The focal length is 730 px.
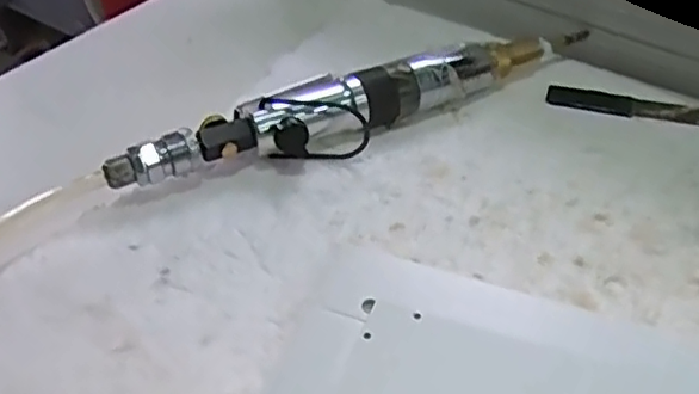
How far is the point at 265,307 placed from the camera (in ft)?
1.088

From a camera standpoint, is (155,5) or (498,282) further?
(155,5)

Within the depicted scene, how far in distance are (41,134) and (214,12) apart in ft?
0.605

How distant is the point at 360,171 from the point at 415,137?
4.4 centimetres

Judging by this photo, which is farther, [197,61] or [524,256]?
[197,61]

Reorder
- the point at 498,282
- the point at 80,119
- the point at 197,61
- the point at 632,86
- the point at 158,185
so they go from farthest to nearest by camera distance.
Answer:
the point at 197,61
the point at 80,119
the point at 632,86
the point at 158,185
the point at 498,282

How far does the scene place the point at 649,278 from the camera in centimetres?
34.6

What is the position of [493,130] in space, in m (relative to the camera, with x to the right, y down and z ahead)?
(0.086, -0.039, 0.433)

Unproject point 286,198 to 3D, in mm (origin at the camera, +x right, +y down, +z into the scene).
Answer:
(-33, 1, 388)

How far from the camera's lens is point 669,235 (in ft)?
1.209

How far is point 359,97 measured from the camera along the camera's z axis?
1.336 ft

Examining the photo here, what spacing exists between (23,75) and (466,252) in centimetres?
35.1

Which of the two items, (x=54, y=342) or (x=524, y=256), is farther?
(x=524, y=256)

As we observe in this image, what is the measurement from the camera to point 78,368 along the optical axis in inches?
12.03

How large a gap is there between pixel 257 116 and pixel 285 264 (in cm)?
8.4

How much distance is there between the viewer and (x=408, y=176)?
15.77 inches

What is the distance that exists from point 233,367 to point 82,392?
0.062 metres

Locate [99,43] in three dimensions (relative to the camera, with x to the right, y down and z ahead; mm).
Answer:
(-195, -119, 566)

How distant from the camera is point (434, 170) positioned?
0.404 meters

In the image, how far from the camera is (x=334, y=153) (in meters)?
0.410

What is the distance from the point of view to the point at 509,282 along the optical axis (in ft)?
1.130

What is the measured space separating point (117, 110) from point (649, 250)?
43.3cm

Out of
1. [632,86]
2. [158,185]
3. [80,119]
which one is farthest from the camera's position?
[80,119]
